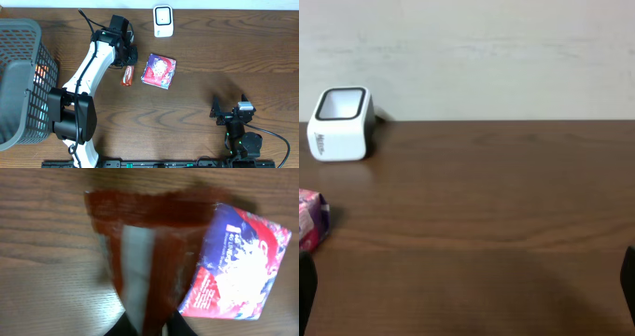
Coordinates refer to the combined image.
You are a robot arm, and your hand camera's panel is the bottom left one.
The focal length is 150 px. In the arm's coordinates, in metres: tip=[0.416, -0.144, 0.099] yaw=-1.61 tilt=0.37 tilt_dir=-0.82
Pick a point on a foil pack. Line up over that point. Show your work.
Foil pack: pixel (238, 265)
Going straight down, the gripper lands at: (127, 261)
Error right in the picture ≈ 0.106 m
Error up in the picture ≈ 0.008 m, after correcting for the viewing angle (in raw pixels, the point is below the landing spot)
Picture right, in the arm's axes = (cos(yaw), sin(yaw)) = (cos(-1.61), sin(-1.61)) = (-0.039, -0.999)
Picture up, in the arm's axes = (-sin(yaw), cos(yaw)) = (0.999, -0.039)
Move = error right · picture right + error up · picture up = 0.106 · (-0.039, -0.999) + 0.008 · (0.999, -0.039) = (0.004, -0.106) m
Goal = tip + move = (0.416, -0.144) + (0.004, -0.106) = (0.420, -0.250) m
Length of the move = √(0.004² + (-0.106)²) = 0.106 m
Lined up to begin with (within 0.02 m)? 0.106 ≥ 0.02, so no
